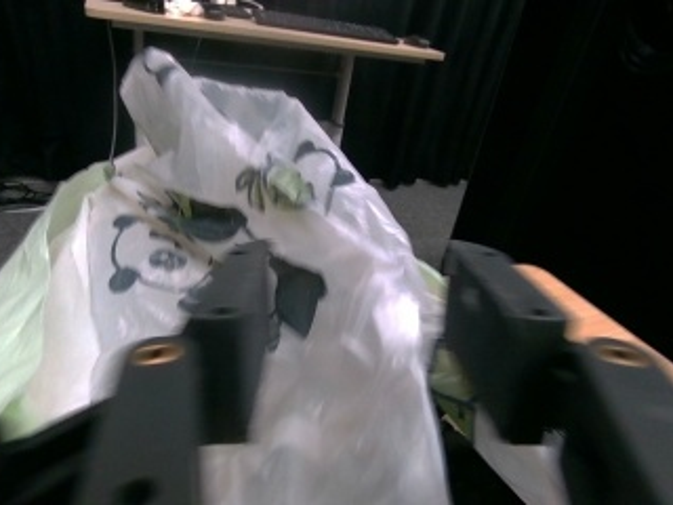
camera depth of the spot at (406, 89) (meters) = 2.09
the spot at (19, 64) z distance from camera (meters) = 1.49
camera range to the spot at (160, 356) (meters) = 0.07
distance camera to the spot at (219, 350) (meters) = 0.07
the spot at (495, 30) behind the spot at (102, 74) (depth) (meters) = 0.56
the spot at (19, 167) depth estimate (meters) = 1.67
